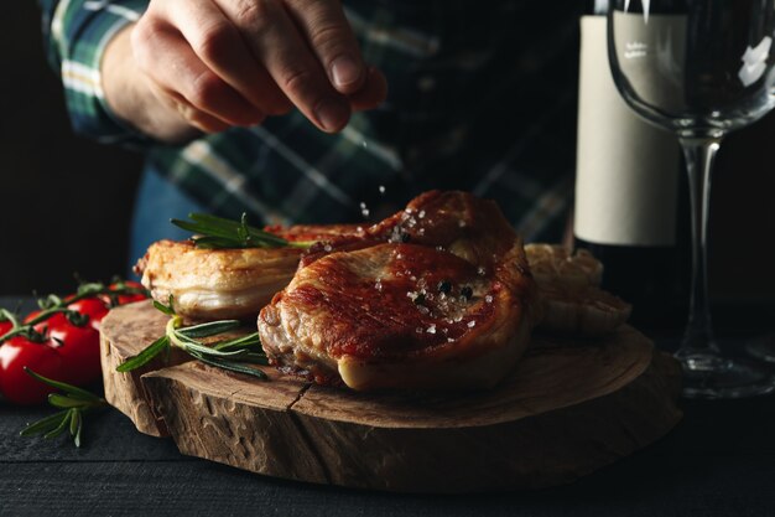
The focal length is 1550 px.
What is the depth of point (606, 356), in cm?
79.3
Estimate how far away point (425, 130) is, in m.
1.18
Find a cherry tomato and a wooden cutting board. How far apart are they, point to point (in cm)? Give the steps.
Cherry tomato: pixel (74, 349), depth ≈ 85.1 cm
Wooden cutting board: pixel (404, 430), depth ≈ 70.0 cm
Gap in the image plane ≈ 18.1 cm
Depth gap = 85.1 - 70.0 = 15.1 cm
Distance = sqrt(gap in the image plane^2 + depth gap^2) = sqrt(18.1^2 + 15.1^2) = 23.6 cm
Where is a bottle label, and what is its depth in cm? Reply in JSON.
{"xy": [620, 160], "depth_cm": 92.2}
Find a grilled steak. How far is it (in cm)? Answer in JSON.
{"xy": [407, 301], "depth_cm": 74.0}
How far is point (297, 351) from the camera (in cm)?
72.4
